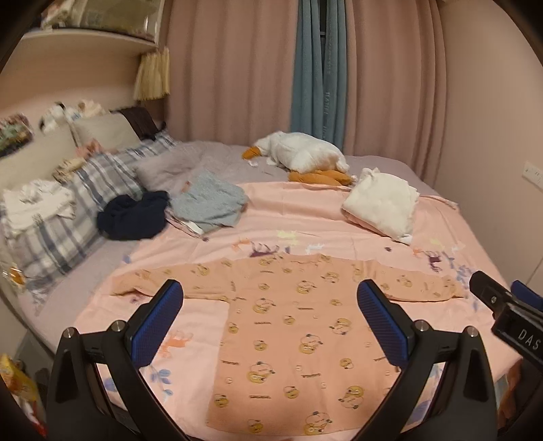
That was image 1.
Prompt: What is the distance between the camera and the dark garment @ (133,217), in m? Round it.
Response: ~0.57m

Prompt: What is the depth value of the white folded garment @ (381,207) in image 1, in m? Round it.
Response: ~0.64m

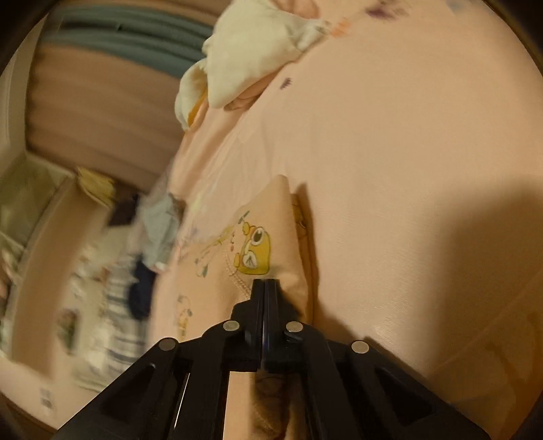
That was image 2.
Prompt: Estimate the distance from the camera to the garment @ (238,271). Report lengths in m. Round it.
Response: ~0.15m

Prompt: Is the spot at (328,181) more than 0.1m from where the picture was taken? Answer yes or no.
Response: yes

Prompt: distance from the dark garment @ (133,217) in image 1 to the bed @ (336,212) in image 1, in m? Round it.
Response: ~0.70m

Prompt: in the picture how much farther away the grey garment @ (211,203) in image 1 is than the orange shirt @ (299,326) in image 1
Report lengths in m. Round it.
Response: ~0.32m

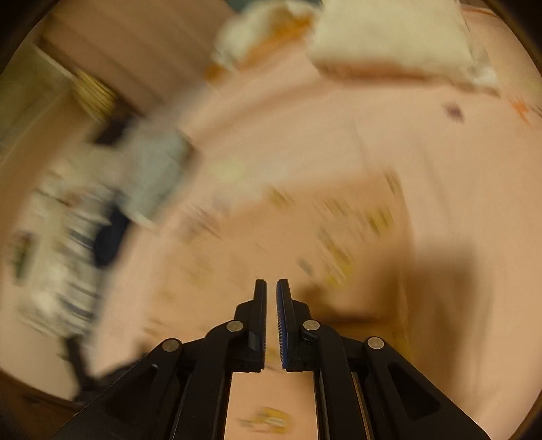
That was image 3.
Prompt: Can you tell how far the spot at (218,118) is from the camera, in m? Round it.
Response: ~0.39m

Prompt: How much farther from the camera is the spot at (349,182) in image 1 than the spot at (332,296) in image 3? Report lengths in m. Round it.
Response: 0.71m

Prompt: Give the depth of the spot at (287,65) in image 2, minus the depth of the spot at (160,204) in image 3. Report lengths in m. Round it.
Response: -0.18m

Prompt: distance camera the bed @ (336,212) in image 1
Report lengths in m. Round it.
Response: ~0.72m

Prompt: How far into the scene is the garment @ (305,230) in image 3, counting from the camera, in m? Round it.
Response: ~0.17m

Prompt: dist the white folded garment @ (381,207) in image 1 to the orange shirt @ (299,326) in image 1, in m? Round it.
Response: ~0.48m

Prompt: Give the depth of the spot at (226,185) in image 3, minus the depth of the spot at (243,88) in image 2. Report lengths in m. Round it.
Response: -0.05m

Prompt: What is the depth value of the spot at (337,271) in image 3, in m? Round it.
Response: ~0.14m

